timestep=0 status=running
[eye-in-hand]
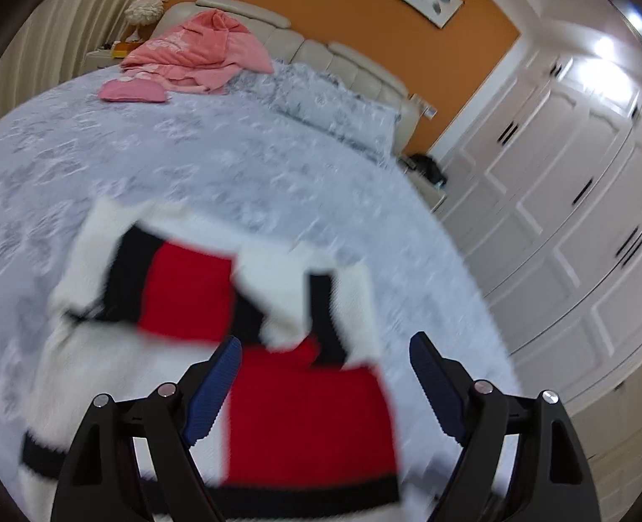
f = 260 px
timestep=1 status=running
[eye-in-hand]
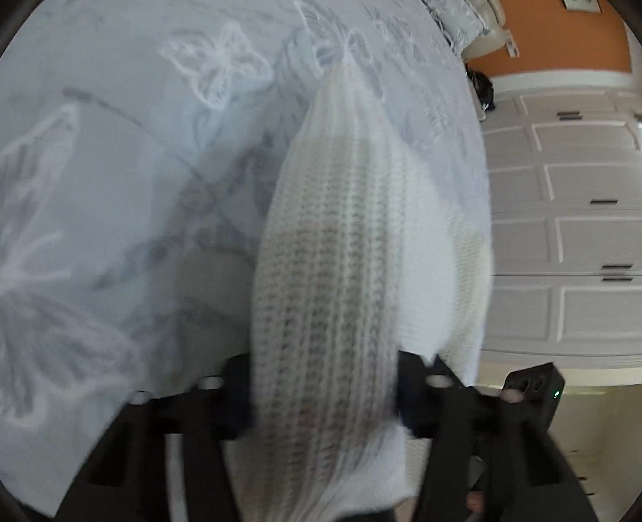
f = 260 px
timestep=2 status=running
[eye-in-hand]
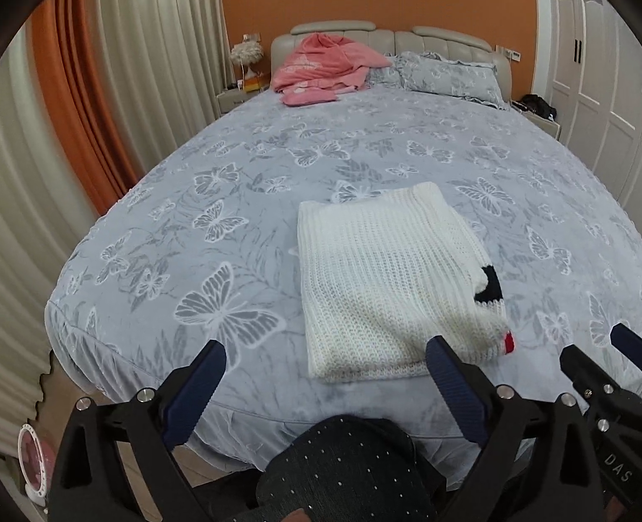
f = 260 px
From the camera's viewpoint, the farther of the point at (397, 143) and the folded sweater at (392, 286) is the point at (397, 143).
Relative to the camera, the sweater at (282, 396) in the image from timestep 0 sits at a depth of 26 centimeters.
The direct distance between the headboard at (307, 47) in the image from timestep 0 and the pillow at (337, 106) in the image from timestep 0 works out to 54 centimeters.
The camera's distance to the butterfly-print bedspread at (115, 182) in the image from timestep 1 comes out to 8 centimeters.
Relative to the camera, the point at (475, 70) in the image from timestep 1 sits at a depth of 135 centimeters.
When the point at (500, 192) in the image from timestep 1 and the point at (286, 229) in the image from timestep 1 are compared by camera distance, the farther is the point at (500, 192) in the image from timestep 1.
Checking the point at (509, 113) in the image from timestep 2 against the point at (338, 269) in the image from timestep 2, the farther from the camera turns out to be the point at (509, 113) in the image from timestep 2.
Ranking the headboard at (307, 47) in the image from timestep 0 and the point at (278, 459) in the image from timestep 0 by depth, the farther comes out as the headboard at (307, 47) in the image from timestep 0.
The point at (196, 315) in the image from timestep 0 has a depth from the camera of 25 centimeters.
